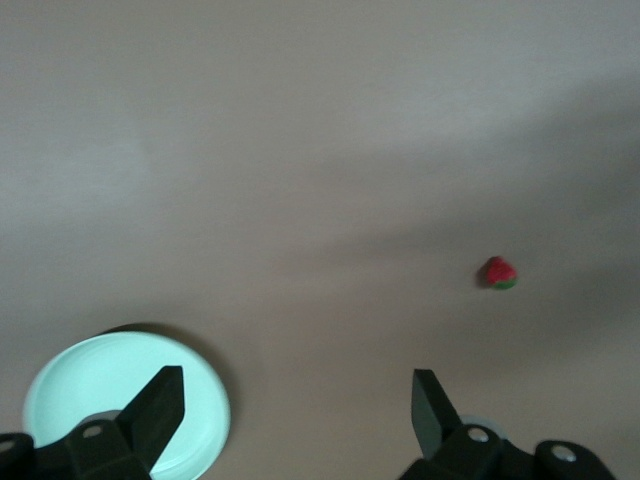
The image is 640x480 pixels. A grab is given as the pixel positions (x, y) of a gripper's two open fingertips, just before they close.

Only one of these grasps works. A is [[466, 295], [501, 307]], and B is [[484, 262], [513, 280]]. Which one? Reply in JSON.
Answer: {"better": "B", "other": "misses"}

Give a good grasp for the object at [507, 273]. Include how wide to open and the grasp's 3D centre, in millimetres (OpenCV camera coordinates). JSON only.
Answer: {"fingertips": [[487, 293], [509, 252]], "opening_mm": 53, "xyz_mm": [202, 34, 445]}

